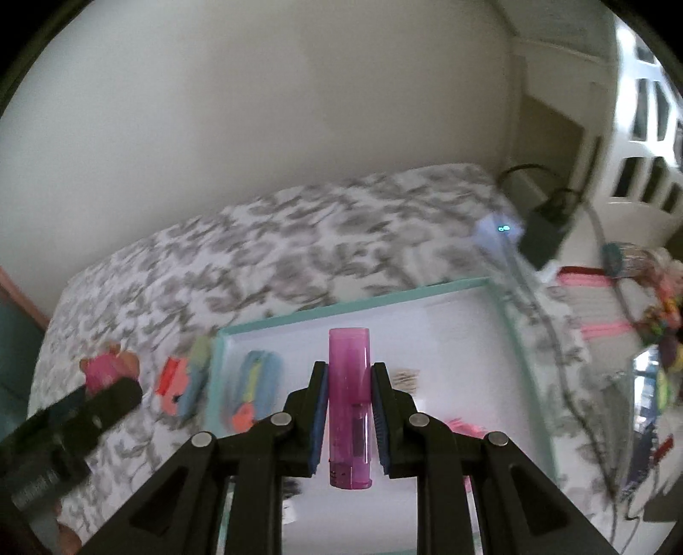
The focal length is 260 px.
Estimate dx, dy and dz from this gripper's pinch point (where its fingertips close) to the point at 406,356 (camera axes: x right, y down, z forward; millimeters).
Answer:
(55, 15, 108)

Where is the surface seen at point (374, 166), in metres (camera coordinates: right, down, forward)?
(0.053, -0.255, 0.449)

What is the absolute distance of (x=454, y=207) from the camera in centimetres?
34.3

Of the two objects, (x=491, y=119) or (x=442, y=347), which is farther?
(x=491, y=119)

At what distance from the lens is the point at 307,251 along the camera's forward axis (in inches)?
12.93

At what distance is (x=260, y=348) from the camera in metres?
0.265

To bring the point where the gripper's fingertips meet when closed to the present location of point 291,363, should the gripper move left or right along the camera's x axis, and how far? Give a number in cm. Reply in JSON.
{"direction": "left", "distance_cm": 5.6}

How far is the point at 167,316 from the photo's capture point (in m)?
0.321

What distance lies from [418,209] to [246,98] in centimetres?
34.6

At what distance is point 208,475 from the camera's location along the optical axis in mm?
52

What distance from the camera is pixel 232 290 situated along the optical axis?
32.0 centimetres

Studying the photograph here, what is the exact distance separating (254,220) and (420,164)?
0.326 m

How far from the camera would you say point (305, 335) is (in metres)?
0.265

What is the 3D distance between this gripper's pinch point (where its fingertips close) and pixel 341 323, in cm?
13.7

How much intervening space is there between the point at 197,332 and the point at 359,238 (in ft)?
0.800

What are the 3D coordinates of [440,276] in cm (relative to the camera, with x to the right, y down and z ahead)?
(10.6, -2.7, 28.2)

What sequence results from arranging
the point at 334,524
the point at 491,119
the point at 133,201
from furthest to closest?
the point at 133,201 > the point at 491,119 > the point at 334,524

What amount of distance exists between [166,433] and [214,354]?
128mm

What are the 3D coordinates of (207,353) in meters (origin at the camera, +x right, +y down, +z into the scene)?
(-0.162, 0.061, 0.273)

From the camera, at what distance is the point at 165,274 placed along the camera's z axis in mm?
377

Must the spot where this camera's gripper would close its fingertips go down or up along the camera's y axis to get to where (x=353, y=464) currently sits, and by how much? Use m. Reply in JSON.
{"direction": "down", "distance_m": 0.036}

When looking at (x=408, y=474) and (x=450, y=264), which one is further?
(x=450, y=264)

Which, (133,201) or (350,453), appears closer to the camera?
(350,453)

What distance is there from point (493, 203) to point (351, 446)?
1.276 ft

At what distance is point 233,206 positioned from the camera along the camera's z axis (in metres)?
0.441

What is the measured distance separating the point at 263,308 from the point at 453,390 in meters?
0.224

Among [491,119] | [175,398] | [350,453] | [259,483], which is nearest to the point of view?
[259,483]
